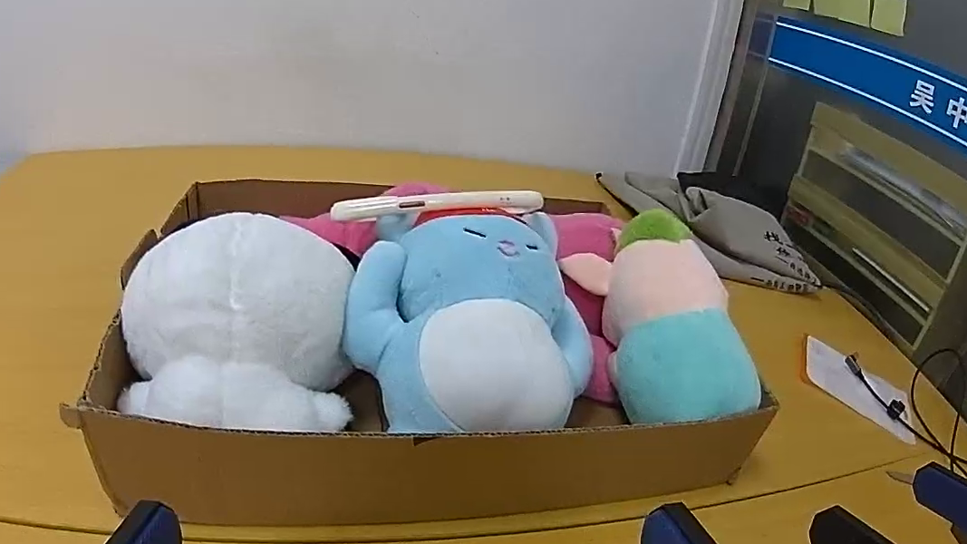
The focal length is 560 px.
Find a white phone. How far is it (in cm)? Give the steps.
Location: (437, 201)
Edge pixels: (330, 210), (542, 200)
Size in the image = sqrt((542 - 330)^2 + (210 - 200)^2) = 212 px
Physical size: about 14.9 cm
Depth = focal length * physical size / size in the image = 560 * 14.9 / 212 = 39.4 cm
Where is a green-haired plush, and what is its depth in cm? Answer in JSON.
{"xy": [679, 325], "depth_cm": 34.8}
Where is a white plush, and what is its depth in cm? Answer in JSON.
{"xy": [230, 315], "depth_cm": 29.7}
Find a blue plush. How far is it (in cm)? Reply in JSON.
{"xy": [475, 325], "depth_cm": 32.0}
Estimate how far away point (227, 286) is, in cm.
30.1
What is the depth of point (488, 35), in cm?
86.8
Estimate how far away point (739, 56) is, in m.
0.91
